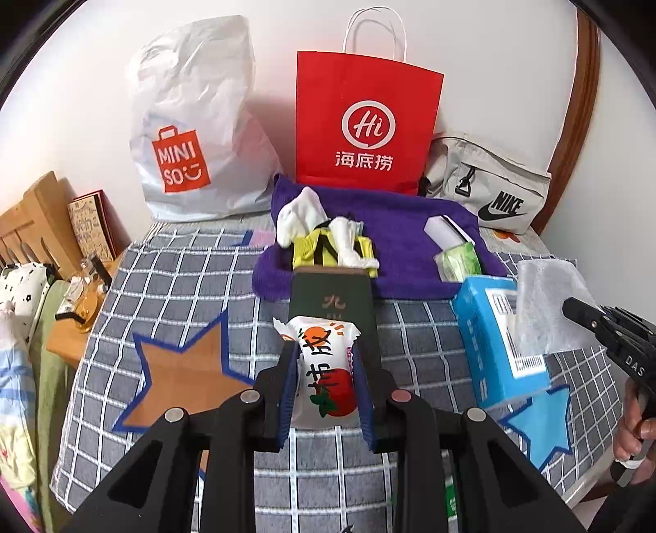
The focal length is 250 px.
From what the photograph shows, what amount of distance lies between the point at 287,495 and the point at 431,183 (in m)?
0.52

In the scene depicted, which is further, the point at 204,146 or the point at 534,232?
the point at 534,232

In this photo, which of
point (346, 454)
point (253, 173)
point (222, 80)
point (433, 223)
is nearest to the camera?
point (346, 454)

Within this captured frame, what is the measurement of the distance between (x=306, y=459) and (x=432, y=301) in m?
0.25

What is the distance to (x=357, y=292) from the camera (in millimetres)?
237

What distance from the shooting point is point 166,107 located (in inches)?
8.32

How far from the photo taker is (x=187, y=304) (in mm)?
285

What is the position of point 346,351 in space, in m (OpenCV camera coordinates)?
(0.011, 0.033, 0.123)

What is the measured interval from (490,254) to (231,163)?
0.42 meters

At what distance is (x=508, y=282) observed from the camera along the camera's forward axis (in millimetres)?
268

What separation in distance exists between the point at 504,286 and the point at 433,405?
17.4 centimetres

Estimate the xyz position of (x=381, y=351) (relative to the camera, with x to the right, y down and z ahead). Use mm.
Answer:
(63, 73, 265)

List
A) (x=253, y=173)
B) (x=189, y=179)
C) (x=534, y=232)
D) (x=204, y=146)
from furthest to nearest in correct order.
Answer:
(x=534, y=232) > (x=253, y=173) > (x=189, y=179) > (x=204, y=146)

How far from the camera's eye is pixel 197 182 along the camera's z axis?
1.003 ft

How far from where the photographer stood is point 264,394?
0.08 metres

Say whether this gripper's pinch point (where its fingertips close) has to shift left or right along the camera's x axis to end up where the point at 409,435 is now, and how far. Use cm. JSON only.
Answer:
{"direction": "right", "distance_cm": 2.4}

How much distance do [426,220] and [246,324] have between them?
1.170 feet

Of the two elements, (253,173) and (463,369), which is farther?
(253,173)

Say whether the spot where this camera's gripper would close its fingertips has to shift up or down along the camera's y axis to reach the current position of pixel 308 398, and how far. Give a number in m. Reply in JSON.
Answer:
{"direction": "down", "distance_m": 0.018}

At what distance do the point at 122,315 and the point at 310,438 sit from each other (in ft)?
0.92

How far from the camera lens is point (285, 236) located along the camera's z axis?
312 millimetres

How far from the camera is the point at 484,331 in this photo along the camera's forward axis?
0.759 ft

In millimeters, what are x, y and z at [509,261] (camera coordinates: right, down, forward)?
(356, -45, 388)

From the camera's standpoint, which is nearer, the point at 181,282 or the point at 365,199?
the point at 181,282

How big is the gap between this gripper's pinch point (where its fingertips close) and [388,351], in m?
0.16

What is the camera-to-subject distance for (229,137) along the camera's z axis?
0.27 m

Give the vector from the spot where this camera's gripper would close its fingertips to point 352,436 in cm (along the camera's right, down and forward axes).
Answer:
(2.7, 10.6, 7.4)
